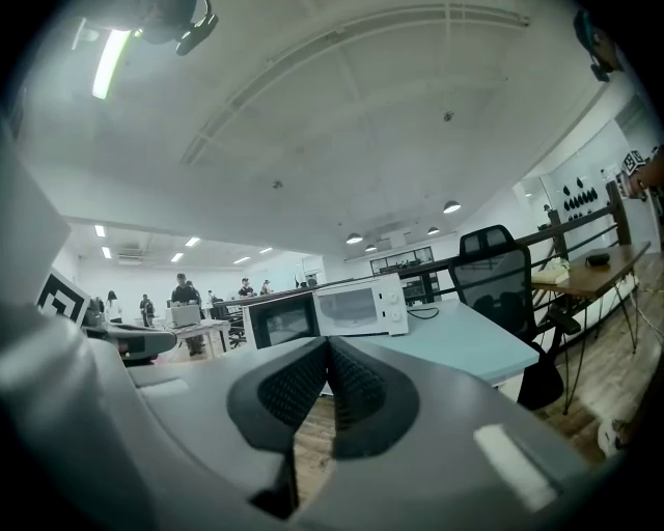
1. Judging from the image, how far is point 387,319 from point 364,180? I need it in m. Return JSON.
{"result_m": 3.6}
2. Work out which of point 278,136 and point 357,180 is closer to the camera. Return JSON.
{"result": "point 278,136"}
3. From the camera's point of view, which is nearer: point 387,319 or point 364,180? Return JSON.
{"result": "point 387,319"}
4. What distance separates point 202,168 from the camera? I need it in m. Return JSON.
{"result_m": 2.0}
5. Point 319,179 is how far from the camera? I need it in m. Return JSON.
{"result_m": 3.3}
